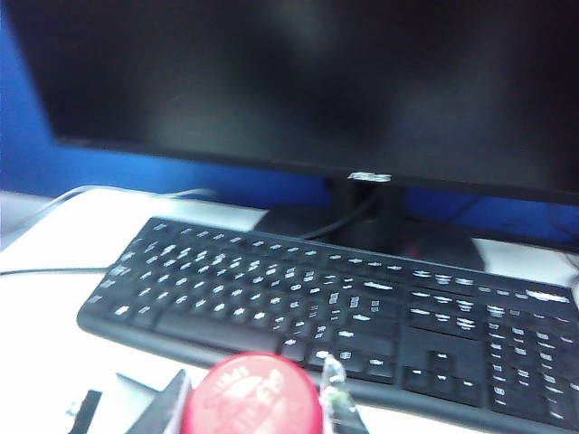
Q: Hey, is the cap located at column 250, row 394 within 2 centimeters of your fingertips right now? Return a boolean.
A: true
